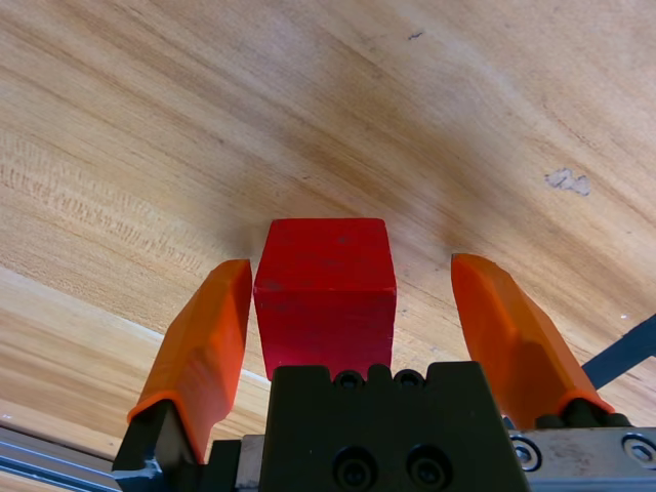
- From the camera's point of view, is point x=624, y=435 or the red cube at x=325, y=292 farther away? Reply in plain English.
- The red cube at x=325, y=292, I'd say.
- Depth estimate for point x=369, y=30, please. (Unit: cm) Reply in plain English.
- Around 11.1 centimeters.
- What is the true 3D distance from the red cube at x=325, y=292 to point x=624, y=435 (cm)? Reply in plain English.
- My estimate is 6.9 centimeters.
- Where along the depth axis is point x=358, y=180, counting from the camera (cm)? Reply in plain English.
- 13.5 centimeters.
- What is the depth value of point x=551, y=462 (cm)? Reply in plain English.
- 6.9 centimeters or so.
- Guess how far point x=425, y=136 is from the lens. (Unit: cm) Reply in plain English.
- It's 12.7 centimeters away.
